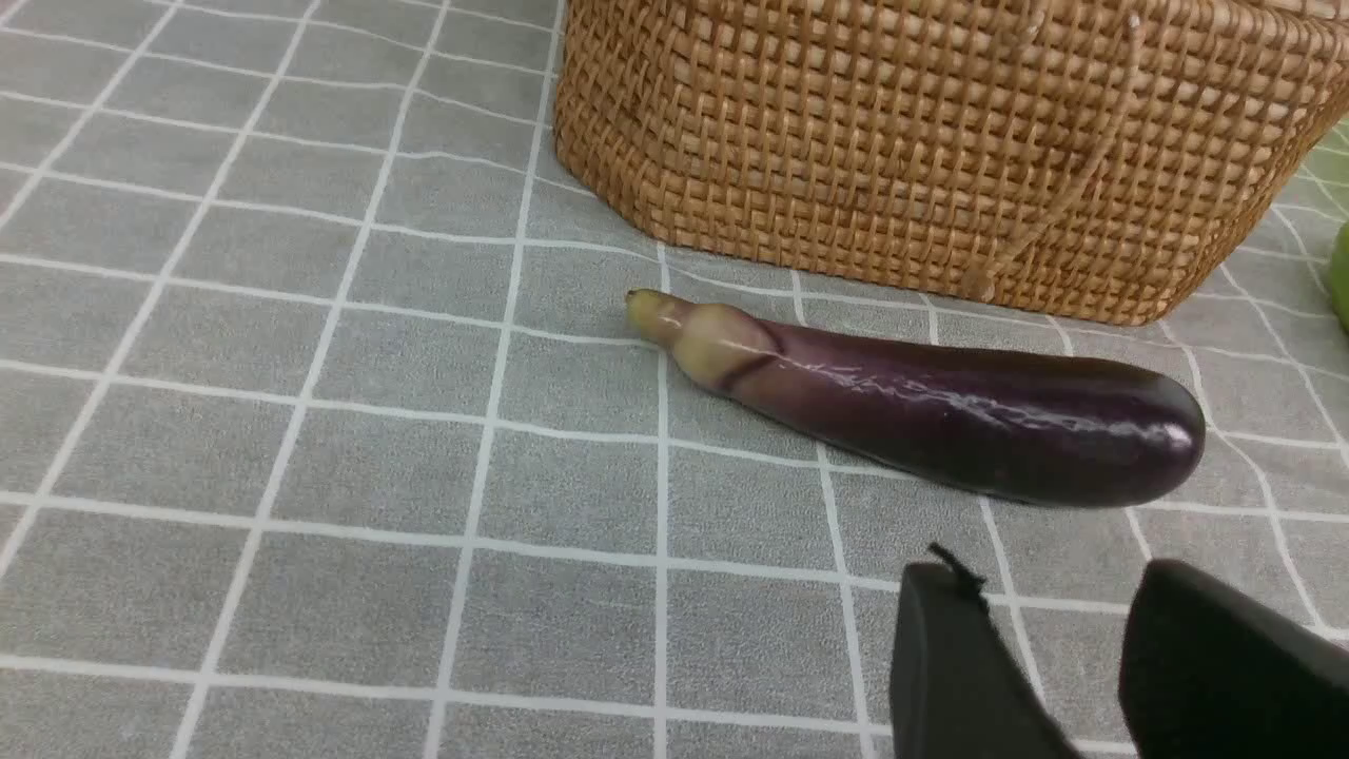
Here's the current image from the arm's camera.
how wide the eggplant is, in cm? No need to be exact. Format: JSON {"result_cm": 4}
Work out how long the eggplant is. Give it in cm. No need to be exact. Format: JSON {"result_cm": 15}
